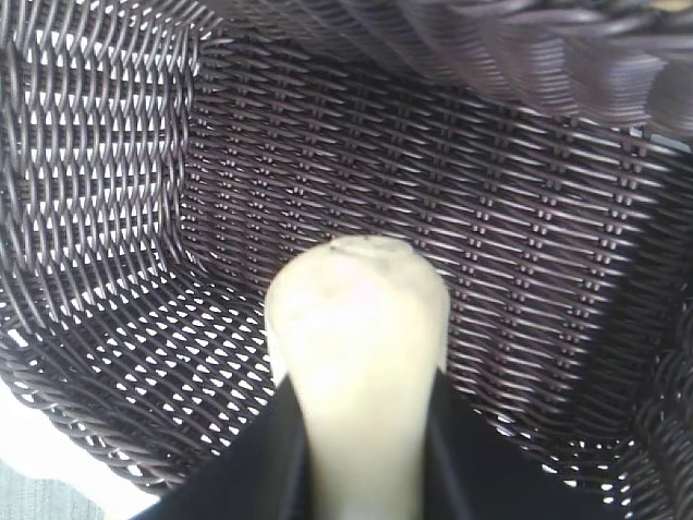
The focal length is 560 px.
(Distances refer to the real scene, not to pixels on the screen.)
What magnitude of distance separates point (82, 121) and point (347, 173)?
11.3 centimetres

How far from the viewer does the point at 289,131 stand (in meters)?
0.252

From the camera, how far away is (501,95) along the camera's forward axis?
0.203 meters

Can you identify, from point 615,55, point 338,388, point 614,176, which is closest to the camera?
point 338,388

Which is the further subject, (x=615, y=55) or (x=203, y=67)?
(x=203, y=67)

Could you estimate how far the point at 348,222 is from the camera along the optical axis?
249mm

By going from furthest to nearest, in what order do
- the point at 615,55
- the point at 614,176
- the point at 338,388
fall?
the point at 614,176, the point at 615,55, the point at 338,388

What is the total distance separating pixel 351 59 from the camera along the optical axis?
0.228m

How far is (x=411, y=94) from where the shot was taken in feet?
0.747

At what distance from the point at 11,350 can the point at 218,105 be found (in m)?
0.137

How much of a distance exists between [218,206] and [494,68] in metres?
0.156

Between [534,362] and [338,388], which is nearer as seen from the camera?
[338,388]

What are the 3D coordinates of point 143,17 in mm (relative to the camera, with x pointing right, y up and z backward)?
(-85, 101, -234)

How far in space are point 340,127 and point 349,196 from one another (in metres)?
0.030

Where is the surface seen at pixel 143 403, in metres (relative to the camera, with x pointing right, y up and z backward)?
(-0.082, -0.058, -0.230)

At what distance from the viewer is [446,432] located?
3.16 inches

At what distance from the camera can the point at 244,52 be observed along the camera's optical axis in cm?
25.3

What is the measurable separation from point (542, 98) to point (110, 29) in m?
0.170

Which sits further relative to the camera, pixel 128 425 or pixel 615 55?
pixel 128 425

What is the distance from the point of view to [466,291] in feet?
0.768

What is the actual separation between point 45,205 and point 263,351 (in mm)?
112

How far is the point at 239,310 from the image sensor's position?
27.5cm

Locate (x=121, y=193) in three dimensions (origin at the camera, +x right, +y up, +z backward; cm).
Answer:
(-10.5, 3.1, -26.4)
